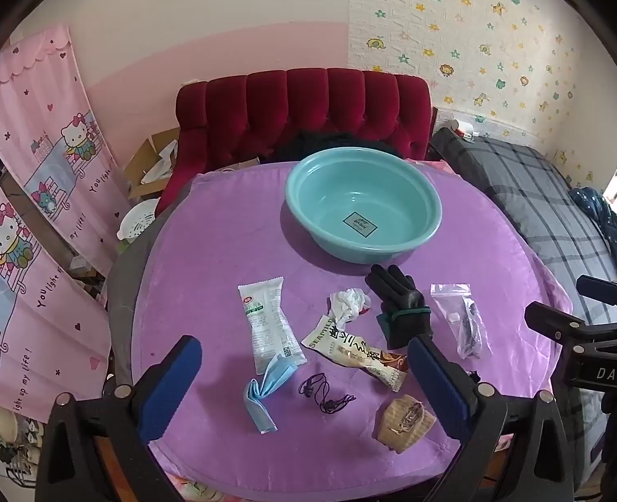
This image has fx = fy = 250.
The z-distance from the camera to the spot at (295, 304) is 15.0 inches.
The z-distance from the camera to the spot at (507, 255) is 16.6 inches.
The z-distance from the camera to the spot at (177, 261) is 16.6 inches.
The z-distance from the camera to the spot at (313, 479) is 8.8 inches.
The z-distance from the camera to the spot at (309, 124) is 41.0 inches.
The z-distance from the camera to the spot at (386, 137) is 43.3 inches.
